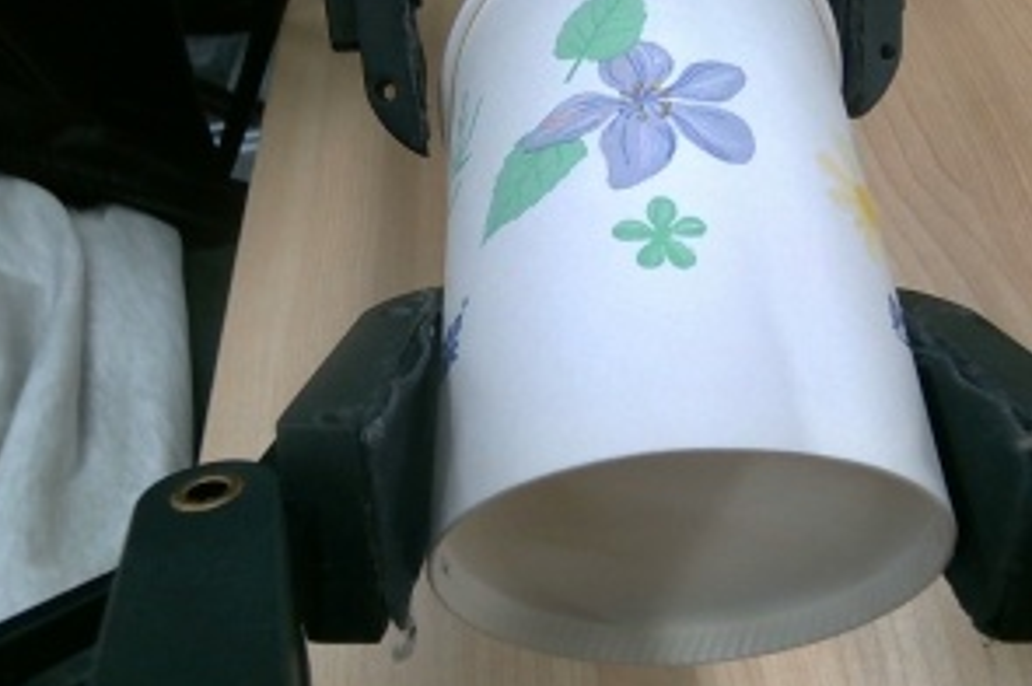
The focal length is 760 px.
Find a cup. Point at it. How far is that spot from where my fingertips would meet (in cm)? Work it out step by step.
Where the fingertips would meet: at (659, 362), depth ~ 11.2 cm
Cup: at (666, 288), depth ~ 6.9 cm
Forward = object depth - fingertip depth = 6.9 - 11.2 = -4.3 cm
Right of the fingertips ~ -0.3 cm
Down from the fingertips ~ -1.0 cm
Distance = sqrt(forward**2 + right**2 + down**2) = sqrt((-4.3)**2 + (-0.3)**2 + (-1.0)**2) = 4.4 cm
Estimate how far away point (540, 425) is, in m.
0.067
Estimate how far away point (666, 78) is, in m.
0.082
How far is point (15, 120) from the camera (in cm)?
30.1
